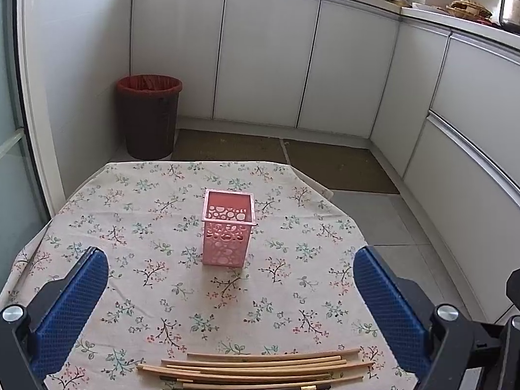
Question: From this photo, how wide is the pink lattice holder?
a: 237 millimeters
b: 68 millimeters
c: 127 millimeters
Answer: b

Question: real length of the pink lattice holder?
a: 121 millimeters
b: 342 millimeters
c: 204 millimeters
d: 72 millimeters
Answer: a

